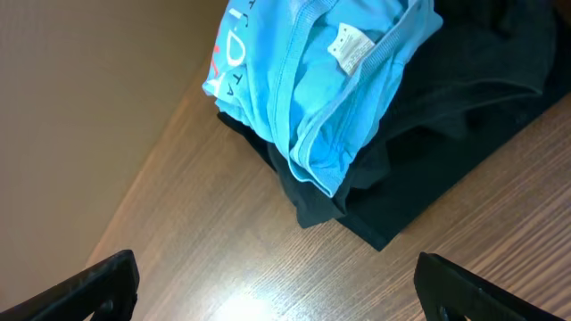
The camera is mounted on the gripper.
So how far away from us is the blue shirt located at 311,80 in this picture? In centimeters, please. -> From where the picture was taken, the blue shirt located at 311,80 is about 23.1 centimetres away.
How far does pixel 498,141 lie from the point of view of this shot? In centimeters, please. -> From the lens, pixel 498,141 is about 24.6 centimetres away.
depth of pixel 82,127
In centimeters, please. -> Pixel 82,127 lies at roughly 45.8 centimetres from the camera.
How far into the scene is pixel 500,168, counting from the camera? In centimeters, please. -> Measured from the camera, pixel 500,168 is 27.5 centimetres away.
